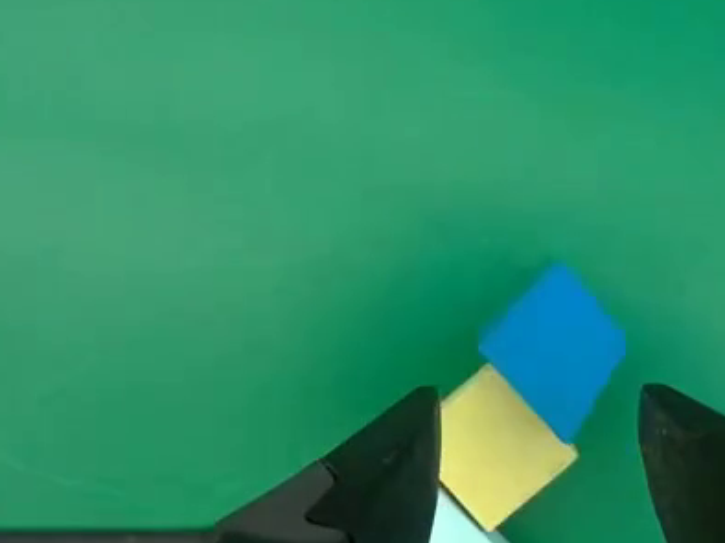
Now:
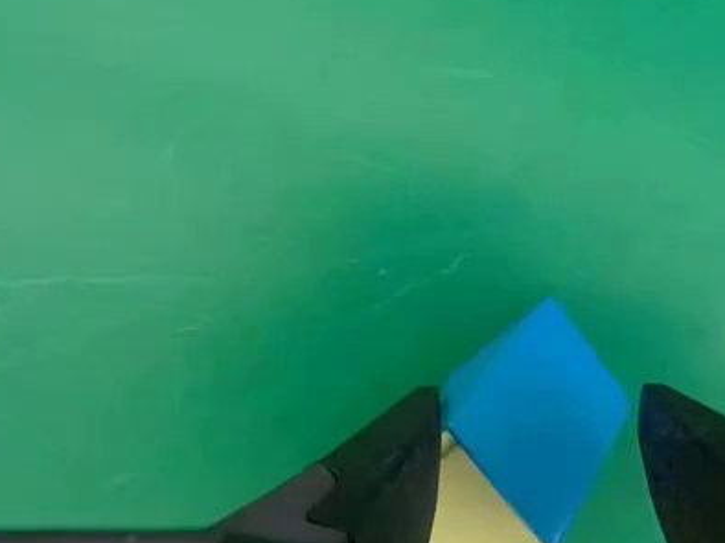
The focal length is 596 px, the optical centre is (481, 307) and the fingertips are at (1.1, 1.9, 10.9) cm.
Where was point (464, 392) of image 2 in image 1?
[492, 332]
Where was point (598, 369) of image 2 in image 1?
[604, 318]
